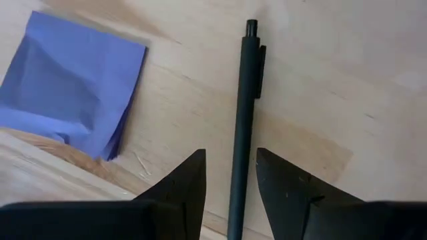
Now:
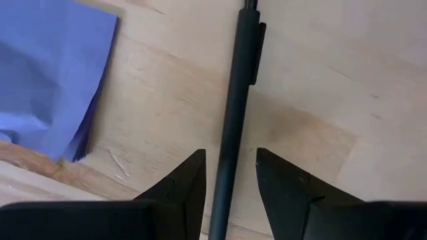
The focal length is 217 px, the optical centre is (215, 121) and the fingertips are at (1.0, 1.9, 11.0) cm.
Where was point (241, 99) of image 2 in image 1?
[247, 109]
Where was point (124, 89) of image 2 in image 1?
[149, 104]
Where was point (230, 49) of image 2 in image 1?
[237, 70]
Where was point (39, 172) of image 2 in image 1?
[82, 167]
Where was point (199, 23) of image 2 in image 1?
[211, 51]
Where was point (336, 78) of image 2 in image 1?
[333, 99]
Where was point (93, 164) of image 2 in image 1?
[122, 163]
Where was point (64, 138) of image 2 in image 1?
[101, 141]
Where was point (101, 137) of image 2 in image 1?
[130, 141]
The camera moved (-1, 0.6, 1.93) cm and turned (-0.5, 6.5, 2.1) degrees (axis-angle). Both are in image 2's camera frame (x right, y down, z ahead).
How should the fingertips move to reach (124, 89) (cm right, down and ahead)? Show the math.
Same point in image 1: (149, 104)
Lens distortion: small
Without the rotation = (149, 104) rotated by (0.5, -6.5, -2.1) degrees = (120, 104)
Parallax in y = 104 - 89 = 15 px
Pixels from centre = 104 - 121 = -17 px
Depth = (focal length · move down - pixels from centre · move ahead) / parallax = (217 · 0.6 - (-17) · 1.93) / 15 = (130.2 - (-32.81)) / 15 = 163.01 / 15 = 10.9 cm
Right of the camera = (x - centre x) · depth / focal length = (124 - 215) · 10.9 / 217 = -4.6 cm
Down from the camera = (y - centre y) · depth / focal length = (89 - 121) · 10.9 / 217 = -1.6 cm
From the fingertips = (right, down, depth) - fingertips = (-4.6, -1.6, 10.9) - (1.0, 1.9, 11.0) = (-5.6, -3.5, -0.1) cm
Is that point where the fingertips would close? no
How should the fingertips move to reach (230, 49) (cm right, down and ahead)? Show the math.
Same point in image 1: (237, 70)
Lens distortion: small
Without the rotation = (237, 70) rotated by (0.5, -6.5, -2.1) degrees = (210, 68)
Parallax in x = 210 - 230 = -20 px
Pixels from centre = 210 - 215 = -5 px
Depth = (focal length · move right - pixels from centre · move ahead) / parallax = (217 · (-1) - (-5) · 1.93) / (-20) = (-217 - (-9.65)) / (-20) = -207.35 / (-20) = 10.4 cm
Right of the camera = (x - centre x) · depth / focal length = (230 - 215) · 10.4 / 217 = 0.7 cm
Down from the camera = (y - centre y) · depth / focal length = (49 - 121) · 10.4 / 217 = -3.5 cm
From the fingertips = (right, down, depth) - fingertips = (0.7, -3.5, 10.4) - (1.0, 1.9, 11.0) = (-0.3, -5.4, -0.6) cm
Is that point where the fingertips would close? no
